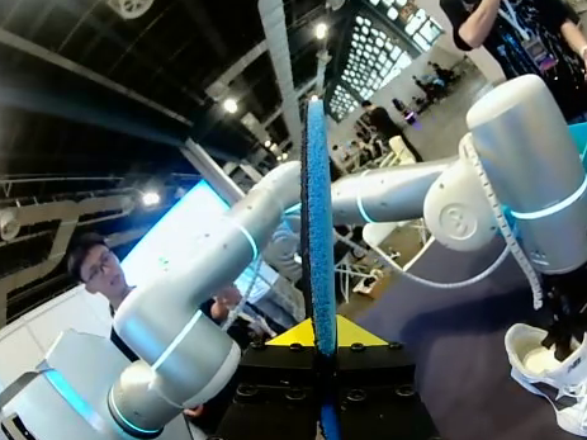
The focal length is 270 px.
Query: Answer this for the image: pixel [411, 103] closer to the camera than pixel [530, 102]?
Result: No.
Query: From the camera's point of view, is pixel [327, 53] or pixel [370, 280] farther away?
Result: pixel [327, 53]
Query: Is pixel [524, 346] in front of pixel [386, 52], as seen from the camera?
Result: Yes.
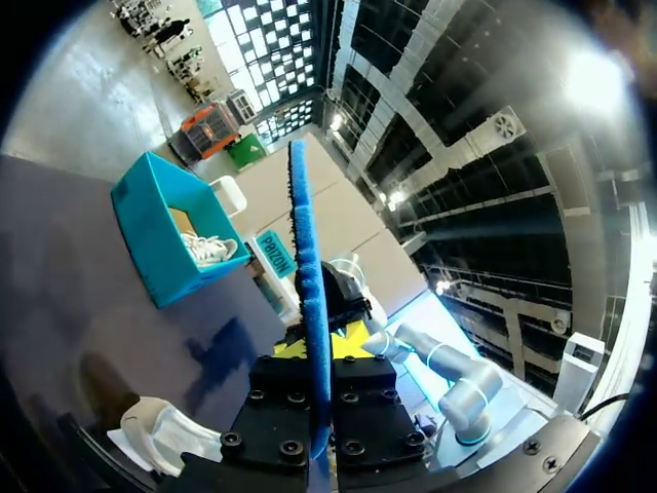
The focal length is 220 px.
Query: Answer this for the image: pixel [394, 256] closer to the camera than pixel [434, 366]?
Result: No.
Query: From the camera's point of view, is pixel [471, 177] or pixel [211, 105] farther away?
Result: pixel [471, 177]
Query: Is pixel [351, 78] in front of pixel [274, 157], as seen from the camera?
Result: No.
